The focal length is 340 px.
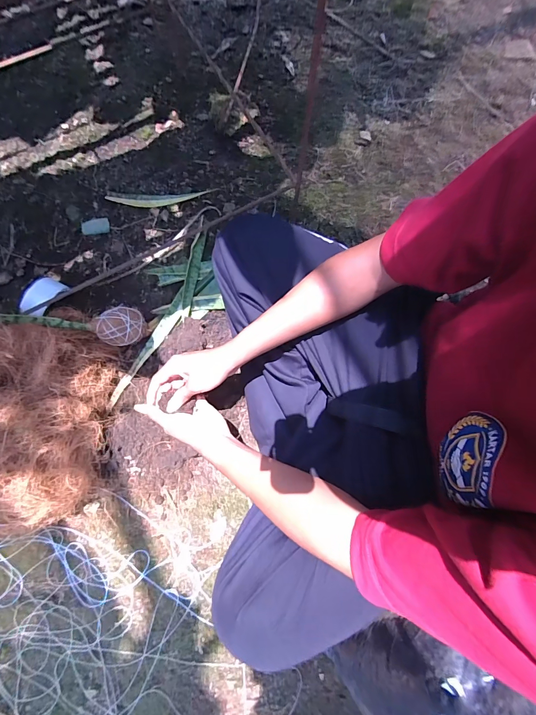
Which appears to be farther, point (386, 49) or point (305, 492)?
point (386, 49)

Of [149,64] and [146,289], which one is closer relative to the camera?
[146,289]

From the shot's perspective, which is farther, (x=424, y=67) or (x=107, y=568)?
(x=424, y=67)

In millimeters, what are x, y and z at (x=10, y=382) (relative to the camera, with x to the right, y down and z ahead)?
(-358, 35, 469)

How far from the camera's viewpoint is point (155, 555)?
56.4 centimetres

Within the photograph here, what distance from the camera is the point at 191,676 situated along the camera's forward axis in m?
0.521

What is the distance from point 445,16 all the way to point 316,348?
1094 millimetres

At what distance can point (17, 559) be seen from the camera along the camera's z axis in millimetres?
550

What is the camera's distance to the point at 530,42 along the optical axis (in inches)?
36.26

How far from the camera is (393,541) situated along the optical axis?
0.960 ft

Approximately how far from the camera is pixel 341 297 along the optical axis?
16.74 inches

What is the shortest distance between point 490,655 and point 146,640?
52.6cm

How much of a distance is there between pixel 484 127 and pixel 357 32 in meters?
0.413

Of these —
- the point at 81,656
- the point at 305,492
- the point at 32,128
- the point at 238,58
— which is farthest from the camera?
the point at 238,58

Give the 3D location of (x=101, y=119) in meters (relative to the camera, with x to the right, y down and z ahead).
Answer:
(-0.382, -0.546, 0.773)

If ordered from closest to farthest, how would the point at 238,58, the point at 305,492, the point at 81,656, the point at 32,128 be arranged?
the point at 305,492 → the point at 81,656 → the point at 32,128 → the point at 238,58

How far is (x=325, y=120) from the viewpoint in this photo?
2.689ft

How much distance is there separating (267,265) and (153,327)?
27.5 cm

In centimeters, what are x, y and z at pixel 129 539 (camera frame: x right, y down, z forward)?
(-23.4, 30.8, 56.9)

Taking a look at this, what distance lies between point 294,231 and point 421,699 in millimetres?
622

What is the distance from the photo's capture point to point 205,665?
0.527 metres

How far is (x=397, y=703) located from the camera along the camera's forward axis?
1.354 ft

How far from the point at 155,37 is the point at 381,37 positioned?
1.918ft
